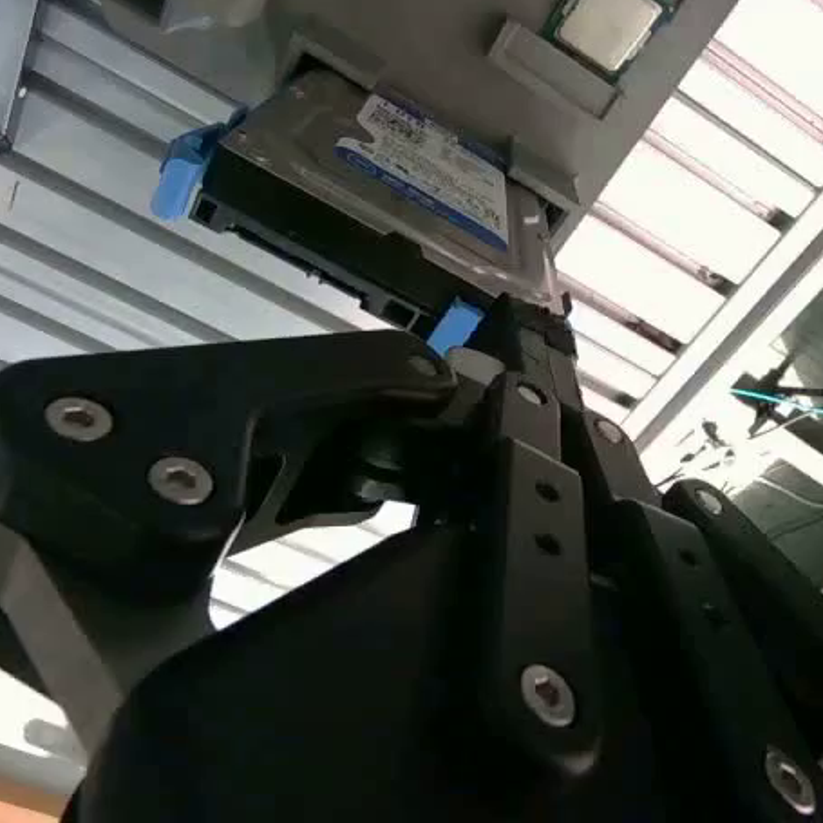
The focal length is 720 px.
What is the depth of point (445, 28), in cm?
28.5
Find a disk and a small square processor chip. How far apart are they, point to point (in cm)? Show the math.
Disk: at (397, 172), depth ≈ 21.9 cm
Small square processor chip: at (608, 15), depth ≈ 27.5 cm
Offset in the image plane ≈ 10.9 cm
Depth offset = 27.5 - 21.9 = 5.6 cm
Total distance = √(offset in the image plane² + depth offset²) = √(10.9² + 5.6²) = 12.3 cm
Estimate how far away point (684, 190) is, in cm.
33.1
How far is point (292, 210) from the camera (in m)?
0.179
